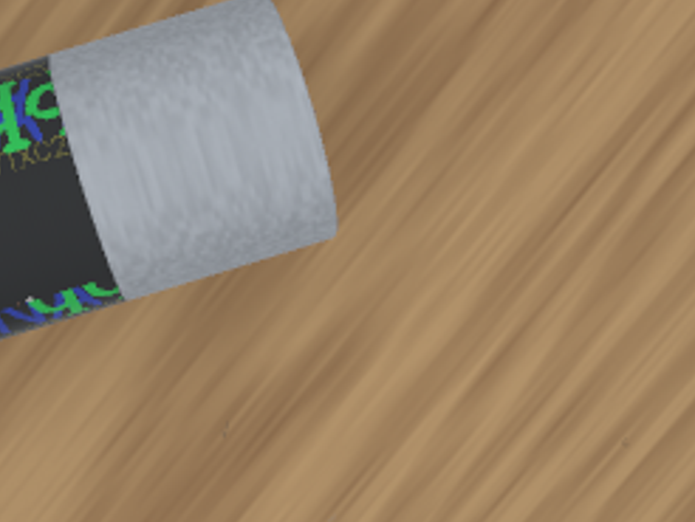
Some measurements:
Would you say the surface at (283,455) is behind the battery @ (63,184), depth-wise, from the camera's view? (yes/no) Yes
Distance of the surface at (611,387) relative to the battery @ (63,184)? 3.7 in
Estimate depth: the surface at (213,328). 6.7 in
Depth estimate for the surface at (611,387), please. 7.3 in
